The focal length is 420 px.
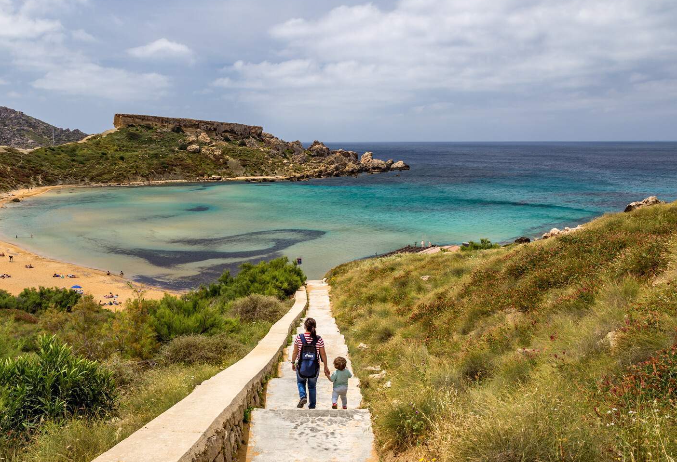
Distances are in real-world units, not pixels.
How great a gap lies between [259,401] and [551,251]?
27.9 ft

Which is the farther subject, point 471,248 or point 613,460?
point 471,248

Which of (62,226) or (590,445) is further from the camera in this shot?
(62,226)

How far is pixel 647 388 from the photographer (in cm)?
416

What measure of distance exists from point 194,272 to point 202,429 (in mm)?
28716

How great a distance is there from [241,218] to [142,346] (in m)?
47.0

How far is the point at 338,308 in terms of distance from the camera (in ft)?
55.4

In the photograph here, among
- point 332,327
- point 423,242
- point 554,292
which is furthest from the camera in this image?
point 423,242

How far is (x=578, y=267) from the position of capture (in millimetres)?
10142

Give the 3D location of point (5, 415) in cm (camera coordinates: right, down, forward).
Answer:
(-406, 225, 477)

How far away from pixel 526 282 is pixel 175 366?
809cm

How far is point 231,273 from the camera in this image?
104 ft

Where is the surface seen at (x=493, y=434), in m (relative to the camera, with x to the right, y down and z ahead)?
(1.18, 1.58, 3.50)

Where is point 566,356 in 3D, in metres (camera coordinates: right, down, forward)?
(2.97, 1.64, 6.01)

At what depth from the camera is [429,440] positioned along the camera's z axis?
15.0ft

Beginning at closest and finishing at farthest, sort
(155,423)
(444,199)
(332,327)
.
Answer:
(155,423), (332,327), (444,199)

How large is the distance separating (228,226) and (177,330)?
132ft

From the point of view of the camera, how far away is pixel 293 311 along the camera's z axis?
15020mm

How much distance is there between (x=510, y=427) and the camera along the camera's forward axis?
3514 mm

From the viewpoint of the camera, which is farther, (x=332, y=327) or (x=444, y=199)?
(x=444, y=199)

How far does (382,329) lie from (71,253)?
34556 mm

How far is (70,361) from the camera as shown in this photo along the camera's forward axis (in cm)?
562

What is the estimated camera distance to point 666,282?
6743mm
